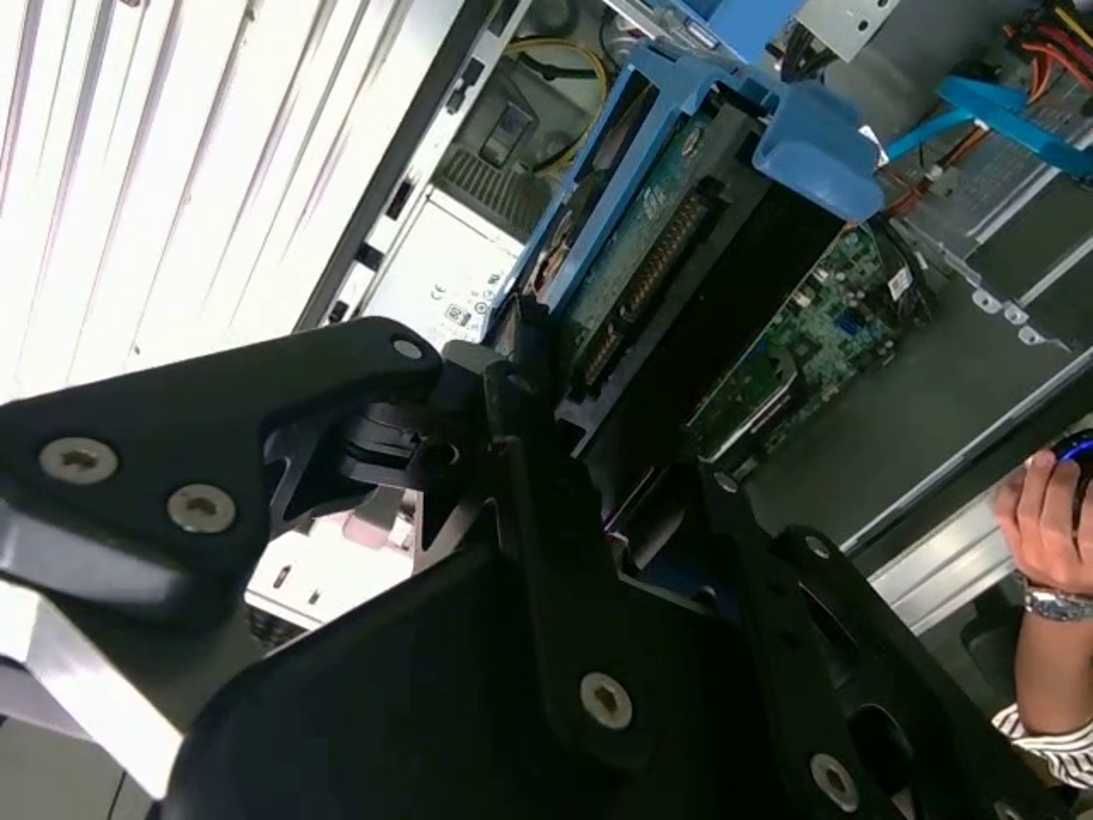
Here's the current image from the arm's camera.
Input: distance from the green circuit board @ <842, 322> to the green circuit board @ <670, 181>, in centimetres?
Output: 41.3
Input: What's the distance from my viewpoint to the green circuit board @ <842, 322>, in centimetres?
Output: 48.6
